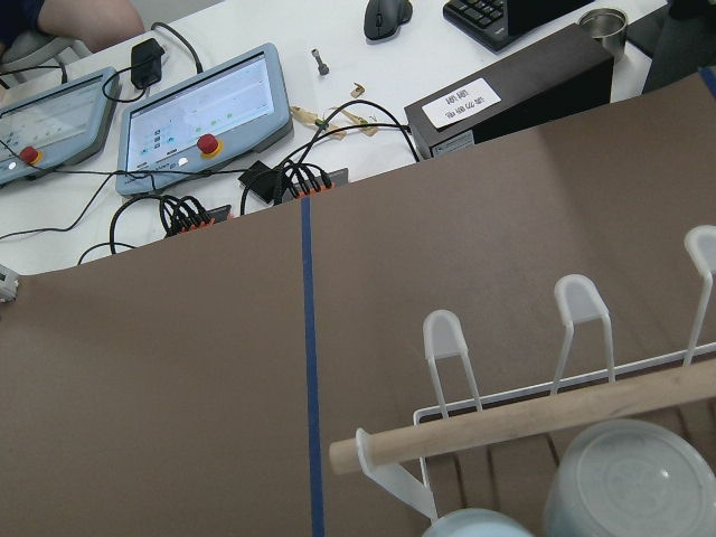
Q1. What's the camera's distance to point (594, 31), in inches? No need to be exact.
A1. 24 inches

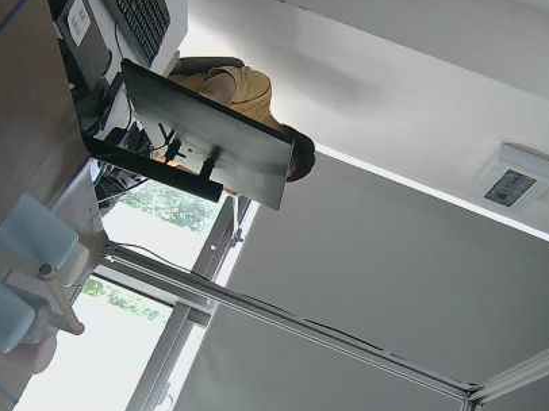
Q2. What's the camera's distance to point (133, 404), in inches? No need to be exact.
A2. 101 inches

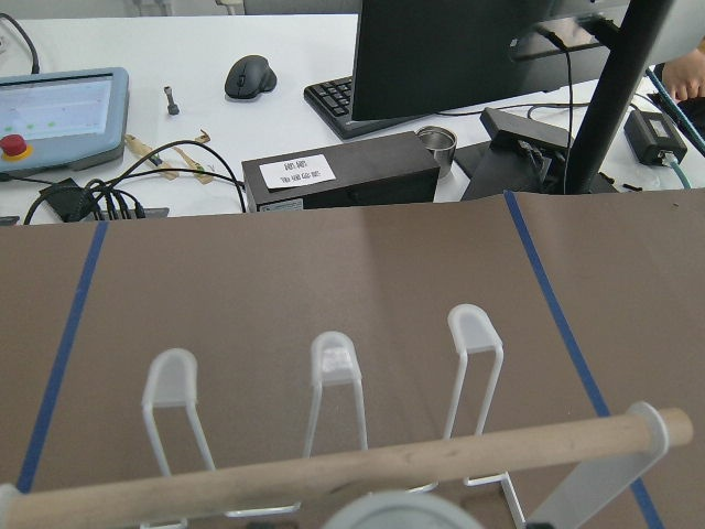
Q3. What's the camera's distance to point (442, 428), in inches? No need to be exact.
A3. 14 inches

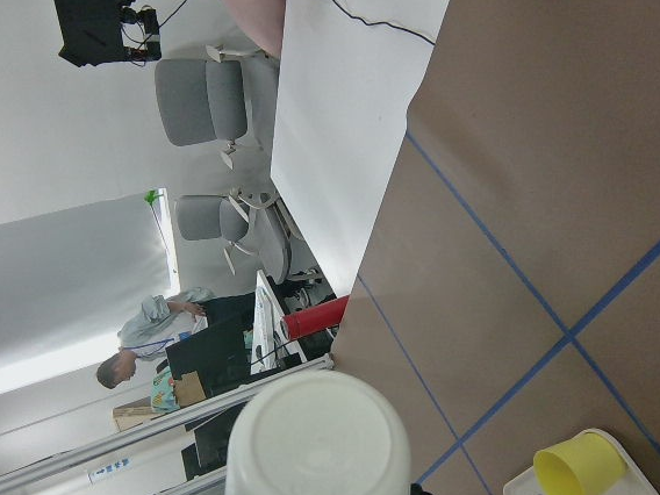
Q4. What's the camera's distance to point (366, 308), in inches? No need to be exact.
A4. 47 inches

